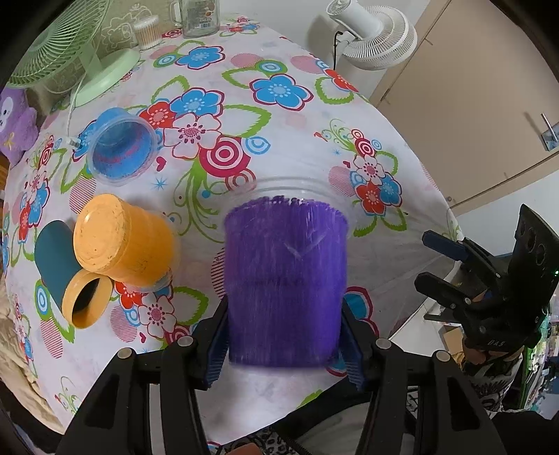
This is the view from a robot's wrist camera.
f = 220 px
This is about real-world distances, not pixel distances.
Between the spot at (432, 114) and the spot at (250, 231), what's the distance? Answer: The distance from the spot at (432, 114) to the spot at (250, 231) is 48.4 in.
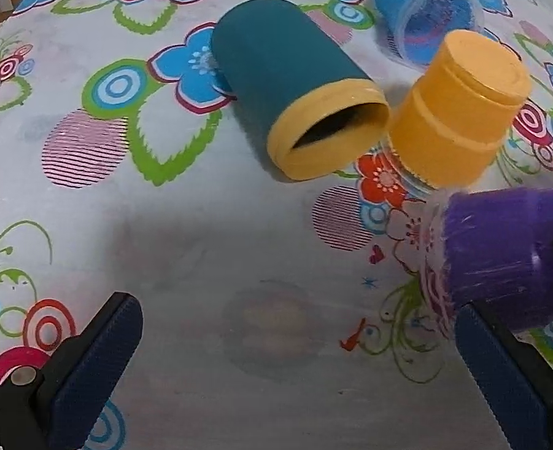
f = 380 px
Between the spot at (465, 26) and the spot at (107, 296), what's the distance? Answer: The distance from the spot at (465, 26) to the spot at (107, 296) is 12.4 in.
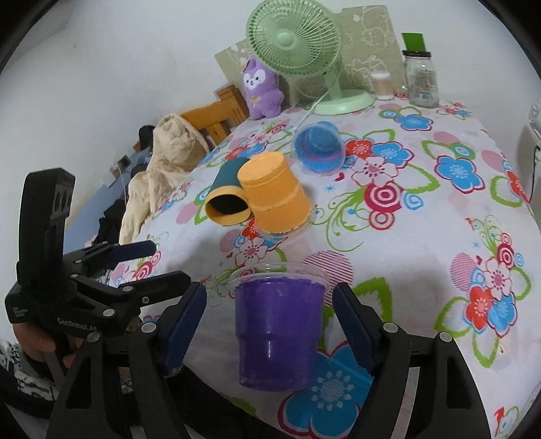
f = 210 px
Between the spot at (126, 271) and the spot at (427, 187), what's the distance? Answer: The distance from the spot at (126, 271) to the spot at (427, 187) is 20.7 in.
